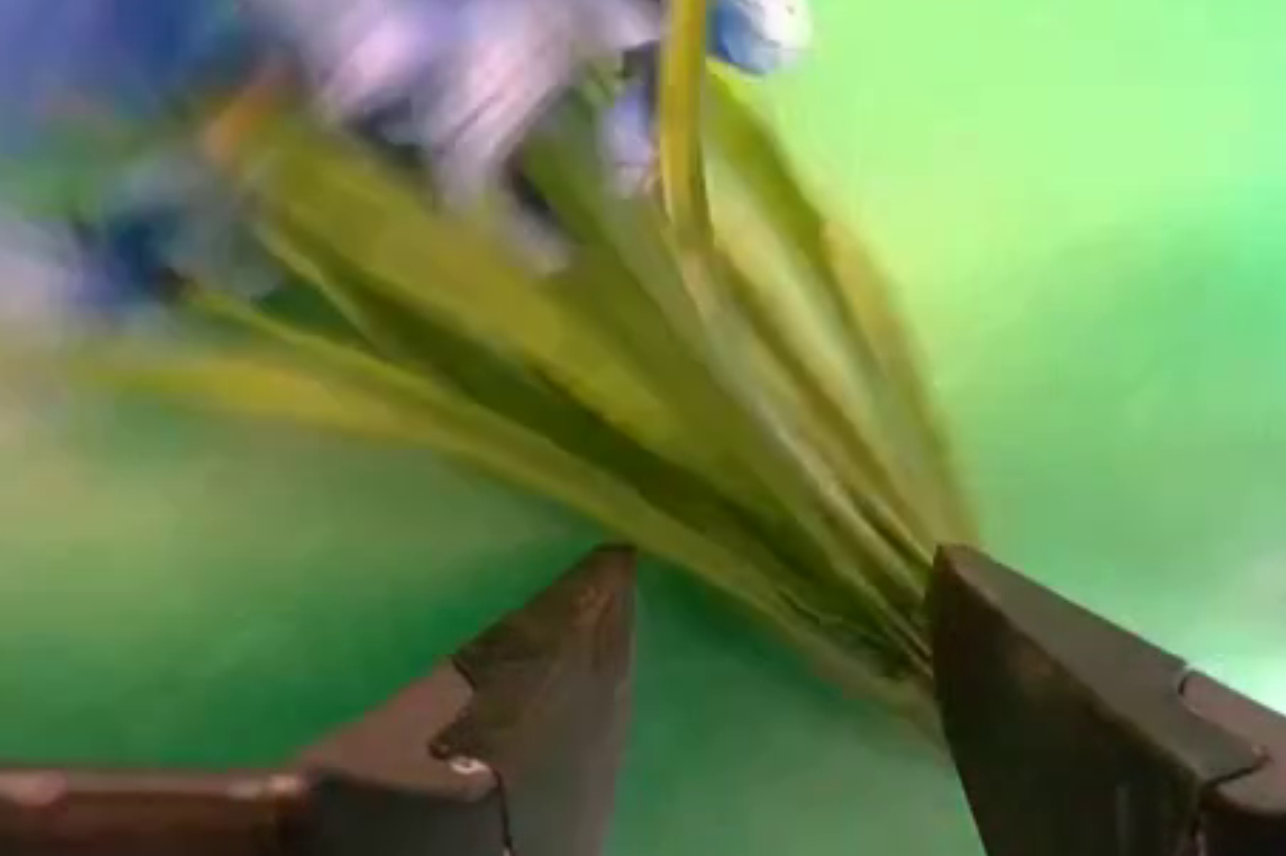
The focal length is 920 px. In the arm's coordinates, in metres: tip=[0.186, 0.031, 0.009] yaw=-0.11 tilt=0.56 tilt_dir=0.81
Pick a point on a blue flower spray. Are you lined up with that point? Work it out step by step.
Blue flower spray: pixel (177, 75)
Going straight down, the gripper lands at: (716, 578)
Gap right in the picture ≈ -0.065 m
Gap up in the picture ≈ 0.057 m
Picture right, in the arm's axes = (cos(yaw), sin(yaw)) = (cos(-0.11), sin(-0.11)) = (0.994, -0.110)
Picture up, in the arm's axes = (-sin(yaw), cos(yaw)) = (0.110, 0.994)
Move = gap right × picture right + gap up × picture up = -0.065 × (0.994, -0.110) + 0.057 × (0.110, 0.994) = (-0.058, 0.064) m
New position = tip + move = (0.186, 0.031) + (-0.058, 0.064) = (0.128, 0.095) m
Length of the move = √((-0.058)² + 0.064²) = 0.086 m
Lined up (within 0.02 m)? 0.086 ≥ 0.02, so no
